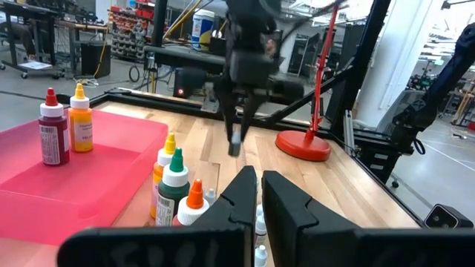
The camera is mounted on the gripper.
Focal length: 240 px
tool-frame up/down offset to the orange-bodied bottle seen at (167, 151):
6 centimeters down
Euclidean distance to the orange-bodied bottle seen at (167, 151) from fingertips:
21 centimeters
